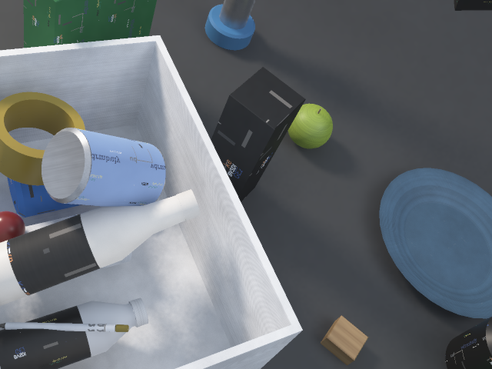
**Question:** Would you say the point at (226,127) or the bottle at (84,244) is farther from the camera?
**Answer:** point at (226,127)

**Question:** Would you say the point at (117,355) or the point at (57,144) is farther from the camera?
**Answer:** point at (117,355)

**Question:** Would you say the pen at (67,327) or the point at (169,259) is farther from the camera?
**Answer:** point at (169,259)

**Question:** Would you say the point at (120,314) or the point at (271,66) is farther from the camera?
**Answer:** point at (271,66)

**Question:** Need depth of the point at (445,61) from the camera. Measure in cm. No need to be exact.
**Answer:** 118

**Question:** I'd like to know the distance between the pen at (67,327) and the point at (271,66). Measure in cm. No need to be exact.
**Answer:** 59

**Question:** What's the distance between the bottle at (84,244) and the point at (445,61) in cm? No need to be exact.
**Answer:** 87

